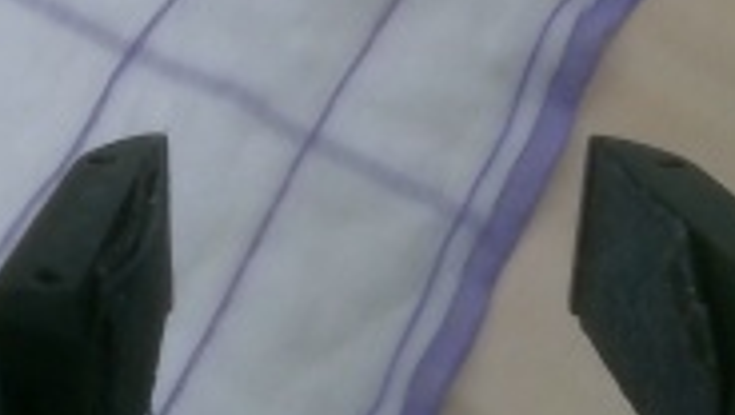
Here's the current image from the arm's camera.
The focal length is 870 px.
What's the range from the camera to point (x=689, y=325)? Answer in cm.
approx. 7.9cm
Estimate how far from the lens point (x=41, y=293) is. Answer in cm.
approx. 6.7cm
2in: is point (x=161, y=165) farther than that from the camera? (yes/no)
yes
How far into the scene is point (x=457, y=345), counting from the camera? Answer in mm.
approx. 163mm
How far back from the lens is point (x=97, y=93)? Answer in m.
approx. 0.179m
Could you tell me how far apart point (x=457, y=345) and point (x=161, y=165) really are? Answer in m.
approx. 0.084m
